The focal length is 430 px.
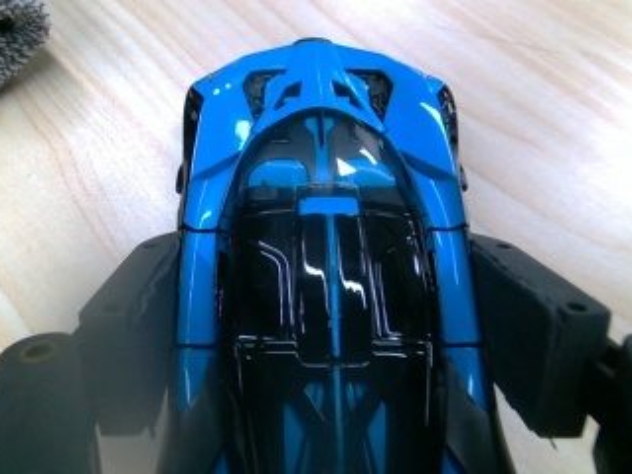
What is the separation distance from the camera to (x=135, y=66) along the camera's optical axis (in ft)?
0.454

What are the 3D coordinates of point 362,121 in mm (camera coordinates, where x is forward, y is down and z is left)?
(88, -24, -9)

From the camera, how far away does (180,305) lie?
7.8cm

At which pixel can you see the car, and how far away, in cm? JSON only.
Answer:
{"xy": [318, 119], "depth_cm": 8.8}

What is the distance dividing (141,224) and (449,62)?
116 mm

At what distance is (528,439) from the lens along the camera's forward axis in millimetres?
100

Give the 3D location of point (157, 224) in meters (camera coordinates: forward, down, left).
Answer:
(0.119, -0.004, 0.045)

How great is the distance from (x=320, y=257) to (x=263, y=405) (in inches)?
1.08

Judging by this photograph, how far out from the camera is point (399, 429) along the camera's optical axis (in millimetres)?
73

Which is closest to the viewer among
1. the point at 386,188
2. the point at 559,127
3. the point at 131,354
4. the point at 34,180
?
the point at 131,354

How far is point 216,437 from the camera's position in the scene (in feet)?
0.228

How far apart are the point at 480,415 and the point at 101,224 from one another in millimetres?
104

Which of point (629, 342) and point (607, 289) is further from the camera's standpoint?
point (607, 289)

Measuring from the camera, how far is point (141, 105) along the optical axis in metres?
0.133

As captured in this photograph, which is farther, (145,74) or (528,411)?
(145,74)

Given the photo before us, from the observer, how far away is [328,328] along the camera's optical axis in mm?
75

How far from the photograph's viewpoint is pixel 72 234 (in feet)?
0.377
